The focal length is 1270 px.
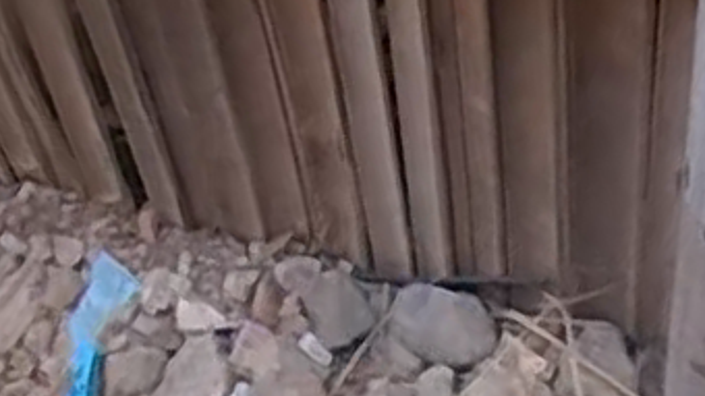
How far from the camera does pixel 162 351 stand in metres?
0.887

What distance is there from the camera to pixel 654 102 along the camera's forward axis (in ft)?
2.301

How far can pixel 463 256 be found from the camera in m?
0.843

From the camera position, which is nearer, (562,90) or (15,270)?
(562,90)

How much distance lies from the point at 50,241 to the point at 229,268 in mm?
136

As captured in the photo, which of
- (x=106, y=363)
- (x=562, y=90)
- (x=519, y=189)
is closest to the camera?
(x=562, y=90)

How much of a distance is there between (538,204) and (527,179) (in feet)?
0.073

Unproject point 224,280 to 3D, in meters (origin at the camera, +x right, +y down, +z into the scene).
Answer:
(-0.090, 0.058, 0.898)

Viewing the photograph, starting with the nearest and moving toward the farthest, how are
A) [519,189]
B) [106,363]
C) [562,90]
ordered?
1. [562,90]
2. [519,189]
3. [106,363]

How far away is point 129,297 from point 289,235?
0.121 metres

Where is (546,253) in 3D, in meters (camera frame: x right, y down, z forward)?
(0.126, 0.036, 0.826)

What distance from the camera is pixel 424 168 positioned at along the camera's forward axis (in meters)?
0.802

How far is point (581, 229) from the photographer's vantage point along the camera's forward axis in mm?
783

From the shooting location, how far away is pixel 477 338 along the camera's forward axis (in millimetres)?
835

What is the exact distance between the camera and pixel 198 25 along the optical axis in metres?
0.776

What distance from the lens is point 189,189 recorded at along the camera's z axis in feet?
3.007

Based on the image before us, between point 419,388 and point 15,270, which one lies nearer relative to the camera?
point 419,388

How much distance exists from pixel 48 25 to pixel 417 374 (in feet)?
1.094

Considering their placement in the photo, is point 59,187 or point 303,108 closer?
point 303,108

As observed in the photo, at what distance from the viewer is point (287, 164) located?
858 mm

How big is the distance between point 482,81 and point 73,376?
35.7 centimetres

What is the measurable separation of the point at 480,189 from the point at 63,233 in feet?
1.050

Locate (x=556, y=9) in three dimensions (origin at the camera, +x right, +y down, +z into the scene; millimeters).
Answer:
(109, -101, 677)
